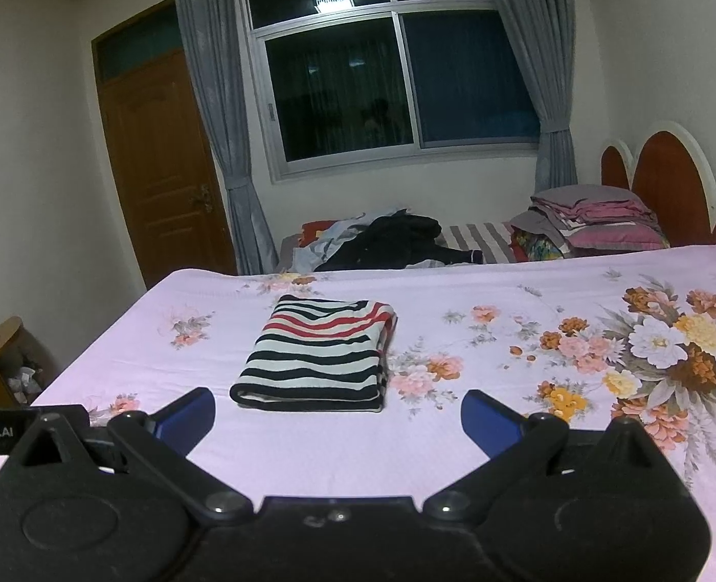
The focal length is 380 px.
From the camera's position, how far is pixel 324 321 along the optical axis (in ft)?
2.220

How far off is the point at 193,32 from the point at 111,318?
199.0cm

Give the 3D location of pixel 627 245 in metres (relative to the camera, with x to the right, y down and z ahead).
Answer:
(0.974, -0.172, 1.114)

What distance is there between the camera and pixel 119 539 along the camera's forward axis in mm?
39

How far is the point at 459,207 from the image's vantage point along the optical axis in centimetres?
215.7

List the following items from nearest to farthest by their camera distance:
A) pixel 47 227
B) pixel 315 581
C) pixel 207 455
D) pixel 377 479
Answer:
pixel 315 581
pixel 377 479
pixel 207 455
pixel 47 227

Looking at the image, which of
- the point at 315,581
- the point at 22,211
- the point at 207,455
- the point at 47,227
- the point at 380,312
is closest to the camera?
the point at 315,581

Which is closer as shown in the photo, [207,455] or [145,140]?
[207,455]

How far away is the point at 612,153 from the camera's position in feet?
5.571

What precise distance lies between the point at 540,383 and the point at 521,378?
0.098 ft

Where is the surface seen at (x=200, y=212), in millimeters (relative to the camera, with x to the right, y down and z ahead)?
(-1012, -514, 2278)

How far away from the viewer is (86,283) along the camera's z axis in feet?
6.845

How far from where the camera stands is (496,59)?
1.831 metres

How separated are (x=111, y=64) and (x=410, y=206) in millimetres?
2343

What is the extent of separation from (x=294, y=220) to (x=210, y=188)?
0.577 m

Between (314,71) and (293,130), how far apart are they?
1.288 feet

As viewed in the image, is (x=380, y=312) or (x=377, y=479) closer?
(x=377, y=479)

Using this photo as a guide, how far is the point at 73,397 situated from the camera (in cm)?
54.4

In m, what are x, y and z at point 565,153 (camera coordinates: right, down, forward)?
(1.213, -0.805, 1.881)

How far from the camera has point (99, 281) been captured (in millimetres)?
2209

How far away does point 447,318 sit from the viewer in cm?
68.4

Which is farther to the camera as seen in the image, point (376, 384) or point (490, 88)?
point (490, 88)

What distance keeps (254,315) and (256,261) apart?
154.0cm
